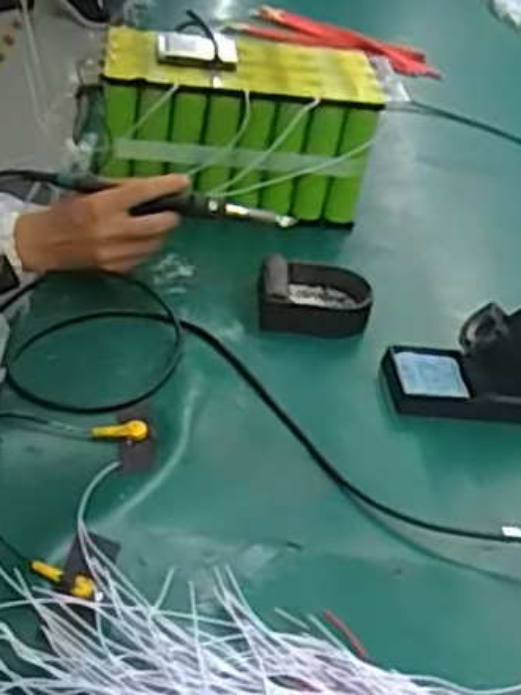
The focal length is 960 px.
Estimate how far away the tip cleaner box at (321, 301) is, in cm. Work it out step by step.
Edges: (257, 290), (372, 307)
Physical size ≈ 10.7 cm
Size in pixels = √((372 − 257)² + (307 − 290)²) = 116 px
Depth = focal length × physical size / size in pixels = 960 × 10.7 / 116 = 88.6 cm
